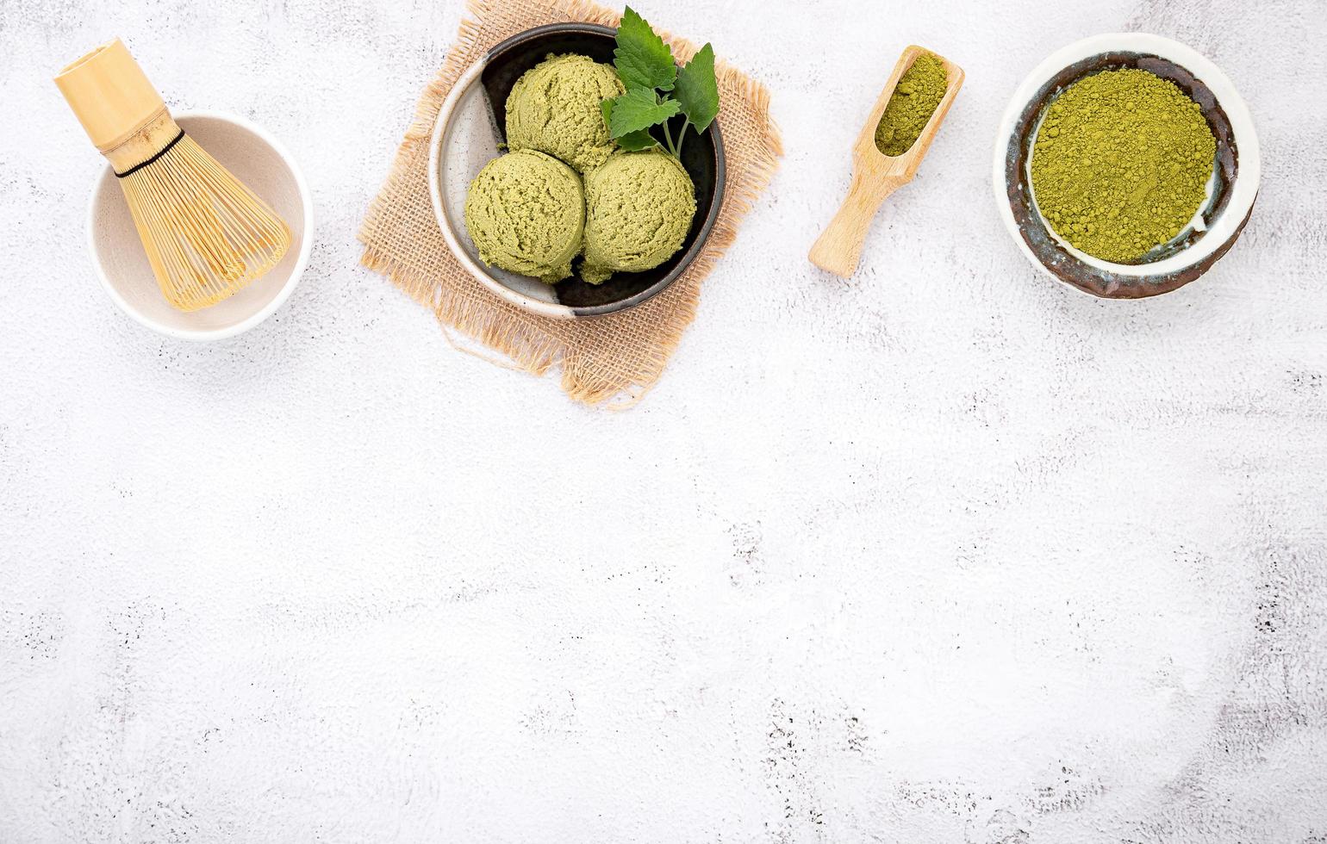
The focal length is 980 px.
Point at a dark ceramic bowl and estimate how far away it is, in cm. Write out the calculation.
Location: (482, 144)
Edges: (458, 80), (663, 289)
Apparent size = sqrt((663 - 458)^2 + (289 - 80)^2) = 293 px
Physical size: about 11.6 cm
Distance from the camera = focal length * physical size / apparent size = 980 * 11.6 / 293 = 38.8 cm
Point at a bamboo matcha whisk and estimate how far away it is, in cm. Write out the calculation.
Location: (172, 184)
Edges: (83, 58), (245, 286)
Apparent size = sqrt((245 - 83)^2 + (286 - 58)^2) = 280 px
Physical size: about 10.9 cm
Distance from the camera = focal length * physical size / apparent size = 980 * 10.9 / 280 = 38.1 cm
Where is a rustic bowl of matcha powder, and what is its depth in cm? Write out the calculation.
Location: (1125, 166)
Edges: (1017, 240), (1234, 89)
Apparent size = sqrt((1234 - 1017)^2 + (240 - 89)^2) = 264 px
Physical size: about 10.7 cm
Distance from the camera = focal length * physical size / apparent size = 980 * 10.7 / 264 = 39.7 cm
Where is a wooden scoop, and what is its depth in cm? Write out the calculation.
Location: (877, 174)
Edges: (827, 267), (941, 58)
Apparent size = sqrt((941 - 827)^2 + (267 - 58)^2) = 238 px
Physical size: about 9.9 cm
Distance from the camera = focal length * physical size / apparent size = 980 * 9.9 / 238 = 40.8 cm
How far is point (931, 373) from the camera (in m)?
0.425
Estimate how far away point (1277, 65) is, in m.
0.420
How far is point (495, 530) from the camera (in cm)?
42.9
